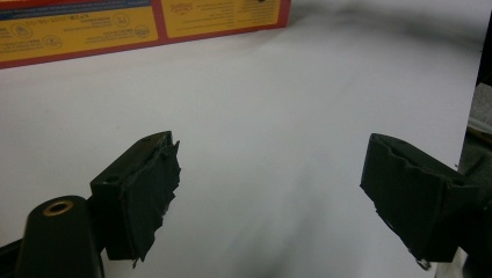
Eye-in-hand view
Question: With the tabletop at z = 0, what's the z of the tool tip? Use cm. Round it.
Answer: 5cm

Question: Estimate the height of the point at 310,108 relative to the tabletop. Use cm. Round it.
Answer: 0cm

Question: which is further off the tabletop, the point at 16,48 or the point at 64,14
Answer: the point at 64,14

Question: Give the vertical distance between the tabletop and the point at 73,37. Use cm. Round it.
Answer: 2cm

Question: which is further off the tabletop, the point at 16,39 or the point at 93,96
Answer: the point at 16,39

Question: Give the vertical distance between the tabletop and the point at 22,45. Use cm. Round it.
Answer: 2cm

